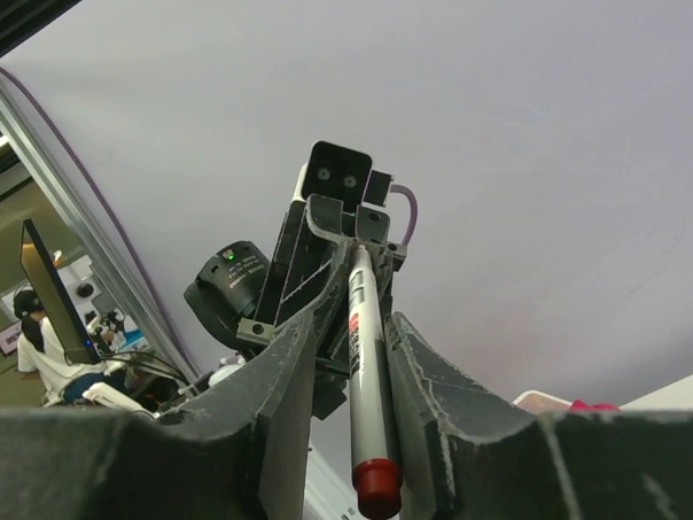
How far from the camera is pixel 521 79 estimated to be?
0.701 m

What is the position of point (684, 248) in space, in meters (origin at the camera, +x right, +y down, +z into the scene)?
(0.522, -0.018, 0.751)

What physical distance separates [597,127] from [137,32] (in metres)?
0.678

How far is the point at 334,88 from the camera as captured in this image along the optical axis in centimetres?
71.9

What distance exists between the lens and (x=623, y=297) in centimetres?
77.8

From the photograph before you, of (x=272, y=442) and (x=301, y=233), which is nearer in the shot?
(x=272, y=442)

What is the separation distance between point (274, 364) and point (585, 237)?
2.496 feet

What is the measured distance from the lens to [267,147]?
74.7 centimetres

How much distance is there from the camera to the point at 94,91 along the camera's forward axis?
0.741m

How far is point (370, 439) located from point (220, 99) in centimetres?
71.2

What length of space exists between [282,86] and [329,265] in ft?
1.815

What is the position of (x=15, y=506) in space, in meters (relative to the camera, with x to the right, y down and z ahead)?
(-0.020, 0.015, 0.031)

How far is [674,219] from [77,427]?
87.9cm

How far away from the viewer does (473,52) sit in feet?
2.280

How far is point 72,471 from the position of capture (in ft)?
0.105

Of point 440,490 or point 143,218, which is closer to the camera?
point 440,490

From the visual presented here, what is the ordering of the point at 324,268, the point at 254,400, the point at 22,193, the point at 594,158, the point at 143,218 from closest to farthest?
the point at 254,400 < the point at 324,268 < the point at 594,158 < the point at 143,218 < the point at 22,193

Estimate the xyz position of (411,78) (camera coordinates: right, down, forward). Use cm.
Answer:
(9.3, -25.9, 70.9)

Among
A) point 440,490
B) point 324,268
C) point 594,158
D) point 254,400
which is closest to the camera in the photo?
point 440,490

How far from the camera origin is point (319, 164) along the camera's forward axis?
0.329 metres

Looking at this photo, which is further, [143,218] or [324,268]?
[143,218]

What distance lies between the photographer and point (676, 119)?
0.703 m

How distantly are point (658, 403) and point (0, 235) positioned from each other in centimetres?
484.3
